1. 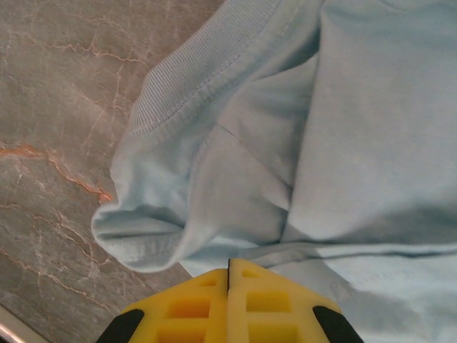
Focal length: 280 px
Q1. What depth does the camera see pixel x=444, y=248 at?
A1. Roughly 0.12 m from the viewpoint.

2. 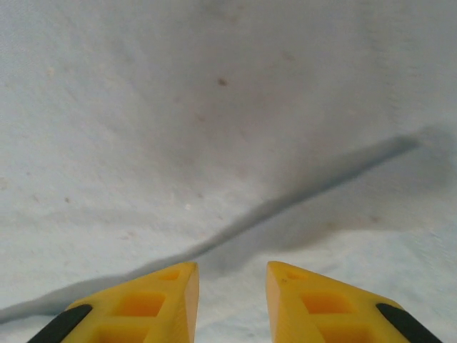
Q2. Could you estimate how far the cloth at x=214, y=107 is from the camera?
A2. Approximately 0.10 m.

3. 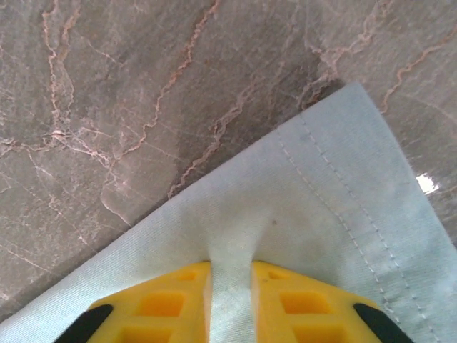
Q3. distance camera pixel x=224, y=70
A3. The camera is 0.07 m from pixel x=224, y=70.

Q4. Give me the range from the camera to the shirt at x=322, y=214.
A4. Around 0.08 m.

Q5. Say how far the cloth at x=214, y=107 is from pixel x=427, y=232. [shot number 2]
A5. Close to 0.10 m.

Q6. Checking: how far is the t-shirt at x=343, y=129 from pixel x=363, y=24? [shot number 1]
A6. Around 0.04 m, point to point.

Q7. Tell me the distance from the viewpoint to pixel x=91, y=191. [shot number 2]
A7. Maybe 0.12 m.

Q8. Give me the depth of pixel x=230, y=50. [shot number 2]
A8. 0.09 m.

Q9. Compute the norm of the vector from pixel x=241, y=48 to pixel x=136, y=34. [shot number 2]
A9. 0.03 m

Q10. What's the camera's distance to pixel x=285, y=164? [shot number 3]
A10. I'd estimate 0.08 m.

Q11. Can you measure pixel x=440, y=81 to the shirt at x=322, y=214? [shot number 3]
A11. Straight line: 0.04 m.

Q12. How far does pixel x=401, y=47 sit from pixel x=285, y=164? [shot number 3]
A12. ~0.04 m

